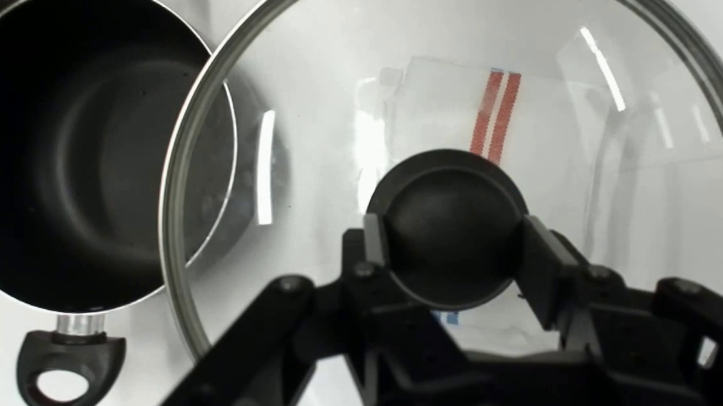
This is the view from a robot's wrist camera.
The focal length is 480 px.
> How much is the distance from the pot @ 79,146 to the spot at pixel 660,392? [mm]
Approximately 496 millimeters.
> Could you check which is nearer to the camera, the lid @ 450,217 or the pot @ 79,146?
The nearer one is the lid.
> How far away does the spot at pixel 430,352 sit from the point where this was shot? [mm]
The camera is 90 millimeters from the spot at pixel 430,352.
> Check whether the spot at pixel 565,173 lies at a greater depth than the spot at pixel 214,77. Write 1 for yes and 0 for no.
1
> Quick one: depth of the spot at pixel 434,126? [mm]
Its depth is about 392 millimeters.
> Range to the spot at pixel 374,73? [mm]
Roughly 392 millimeters.
